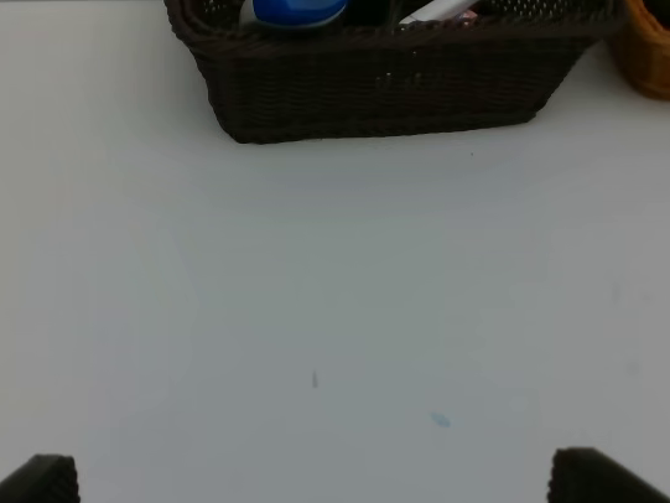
The dark basket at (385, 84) right of the gripper?
yes
After going 20 centimeters forward, am I still short of the dark basket?
yes
vertical offset of the dark basket from the tool axis in the gripper's own frame? Answer in a sentence.
In the wrist view, the vertical jog that puts the tool tip in line with the dark basket is 0.8 centimeters up.
